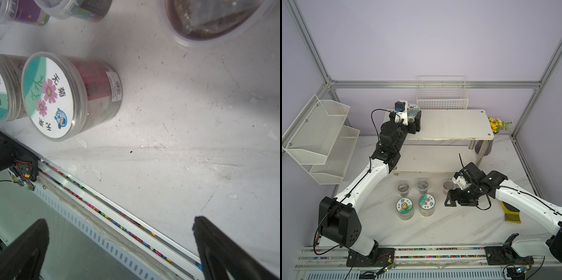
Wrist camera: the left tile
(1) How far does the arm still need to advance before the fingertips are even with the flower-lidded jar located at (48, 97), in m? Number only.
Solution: 0.093
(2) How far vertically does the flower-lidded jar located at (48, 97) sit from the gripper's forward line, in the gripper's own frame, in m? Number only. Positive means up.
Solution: +0.051
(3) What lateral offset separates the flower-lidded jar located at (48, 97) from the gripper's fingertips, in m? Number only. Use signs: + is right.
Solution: -0.072
